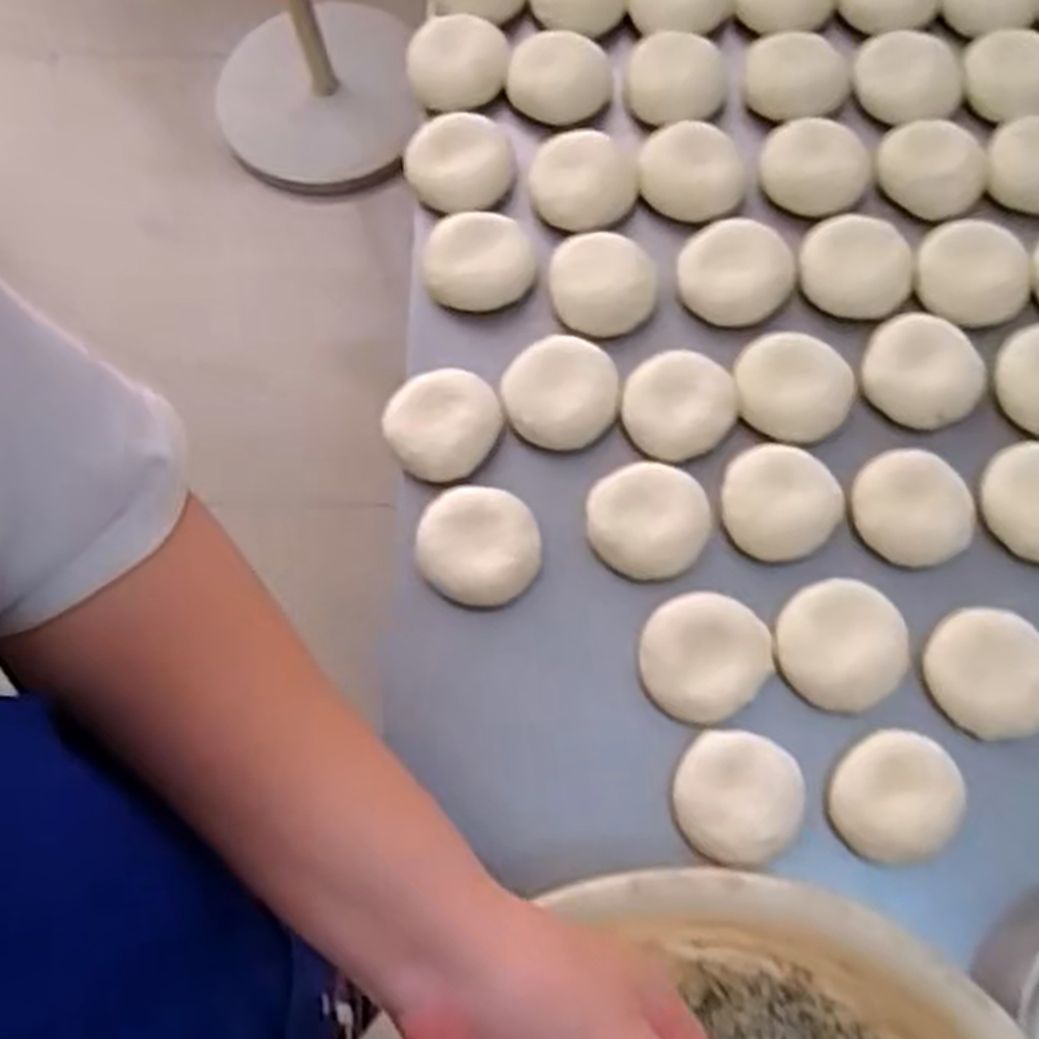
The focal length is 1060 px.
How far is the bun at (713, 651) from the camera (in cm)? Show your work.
Edge pixels: (636, 659), (773, 659)
Real size ≈ 7.7 cm
Size in the image = 773 − 636 = 137 px
Depth = focal length × real size / size in the image = 1060 × 7.7 / 137 = 59.6 cm
